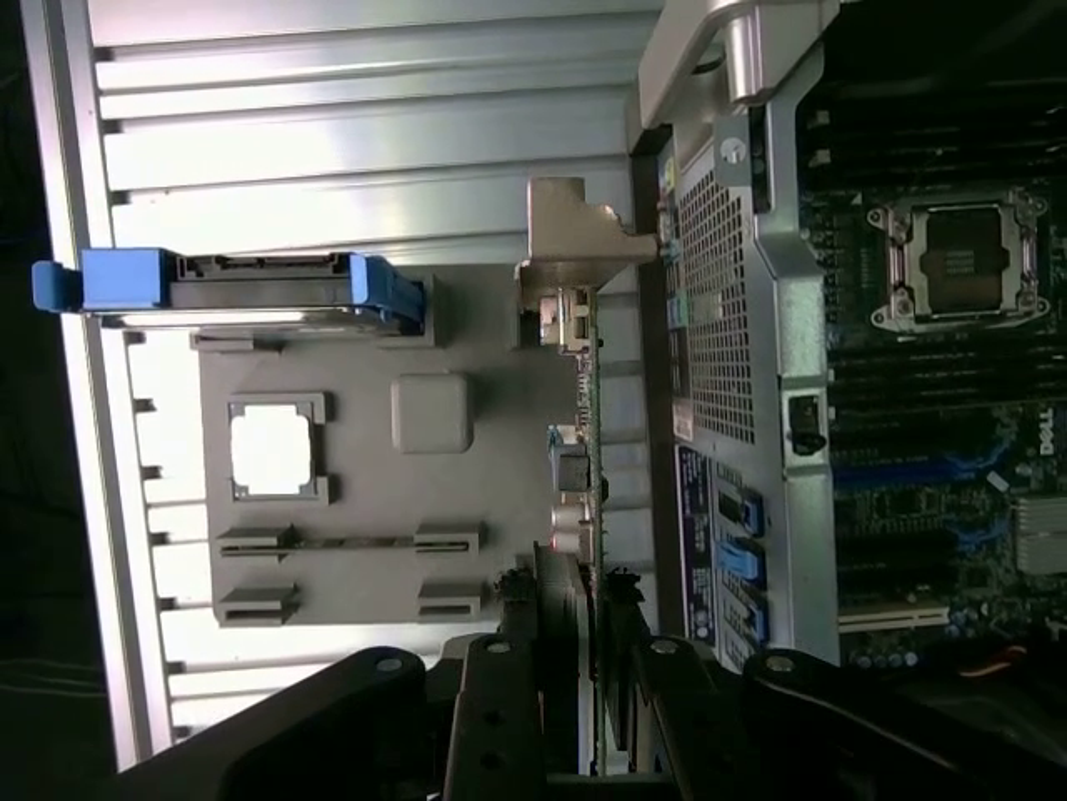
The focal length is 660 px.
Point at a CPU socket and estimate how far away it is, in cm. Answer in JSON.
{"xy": [961, 251], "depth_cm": 36.1}
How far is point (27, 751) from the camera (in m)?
1.31
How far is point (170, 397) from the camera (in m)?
0.38
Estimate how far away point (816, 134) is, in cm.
34.5
